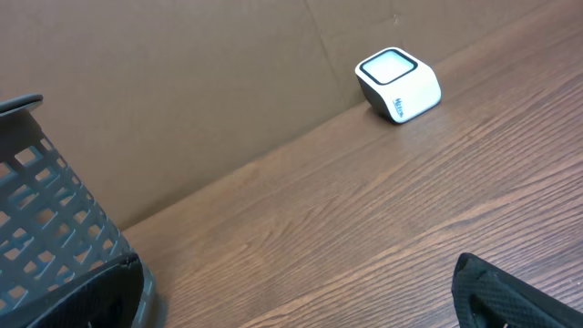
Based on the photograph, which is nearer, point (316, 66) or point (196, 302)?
point (196, 302)

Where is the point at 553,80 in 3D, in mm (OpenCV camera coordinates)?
(346, -112, 389)

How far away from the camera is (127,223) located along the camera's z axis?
2.249 ft

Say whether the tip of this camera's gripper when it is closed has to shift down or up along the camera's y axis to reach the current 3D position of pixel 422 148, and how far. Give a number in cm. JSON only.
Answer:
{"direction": "up", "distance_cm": 5.6}

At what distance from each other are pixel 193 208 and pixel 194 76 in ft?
0.846

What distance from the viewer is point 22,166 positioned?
250 mm

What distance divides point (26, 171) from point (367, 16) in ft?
1.846

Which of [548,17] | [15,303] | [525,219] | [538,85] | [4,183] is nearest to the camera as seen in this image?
[15,303]

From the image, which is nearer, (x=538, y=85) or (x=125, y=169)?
(x=538, y=85)

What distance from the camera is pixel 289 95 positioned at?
606mm

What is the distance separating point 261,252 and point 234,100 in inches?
13.19

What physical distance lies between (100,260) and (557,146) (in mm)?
481

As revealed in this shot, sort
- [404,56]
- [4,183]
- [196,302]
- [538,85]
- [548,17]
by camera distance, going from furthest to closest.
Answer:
1. [548,17]
2. [404,56]
3. [538,85]
4. [196,302]
5. [4,183]

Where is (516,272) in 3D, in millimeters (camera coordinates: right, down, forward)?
(171, 83, 224)

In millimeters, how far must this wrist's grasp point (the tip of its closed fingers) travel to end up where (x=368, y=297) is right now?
201

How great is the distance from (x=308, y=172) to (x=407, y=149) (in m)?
0.159

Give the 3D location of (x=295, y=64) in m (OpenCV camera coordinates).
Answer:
(0.005, -0.199, 0.582)

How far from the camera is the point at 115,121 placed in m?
0.587

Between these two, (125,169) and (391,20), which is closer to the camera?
(391,20)

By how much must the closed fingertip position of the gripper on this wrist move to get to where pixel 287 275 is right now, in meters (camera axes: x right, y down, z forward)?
(-0.005, 0.089, 0.234)

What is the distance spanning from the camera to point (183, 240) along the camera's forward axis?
0.500m

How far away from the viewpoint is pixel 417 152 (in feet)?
1.310

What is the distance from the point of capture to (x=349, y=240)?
1.084 ft

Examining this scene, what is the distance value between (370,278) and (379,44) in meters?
0.473

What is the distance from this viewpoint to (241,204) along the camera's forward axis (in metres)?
0.507

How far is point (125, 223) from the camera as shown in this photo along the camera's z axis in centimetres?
68.5

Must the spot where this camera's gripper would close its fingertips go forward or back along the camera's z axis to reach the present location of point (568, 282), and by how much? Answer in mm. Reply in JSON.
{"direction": "forward", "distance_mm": 109}
